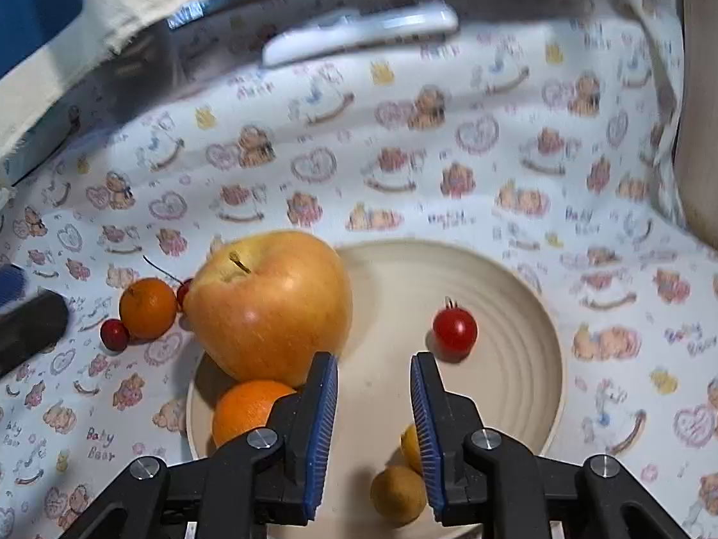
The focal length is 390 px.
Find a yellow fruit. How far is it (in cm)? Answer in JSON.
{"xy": [397, 490], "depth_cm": 13.7}
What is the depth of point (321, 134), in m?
0.280
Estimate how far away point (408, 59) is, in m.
0.245
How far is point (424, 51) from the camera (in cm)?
24.3
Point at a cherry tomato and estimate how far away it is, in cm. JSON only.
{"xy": [454, 325], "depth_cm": 20.0}
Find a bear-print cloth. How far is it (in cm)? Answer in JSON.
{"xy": [510, 140], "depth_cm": 29.6}
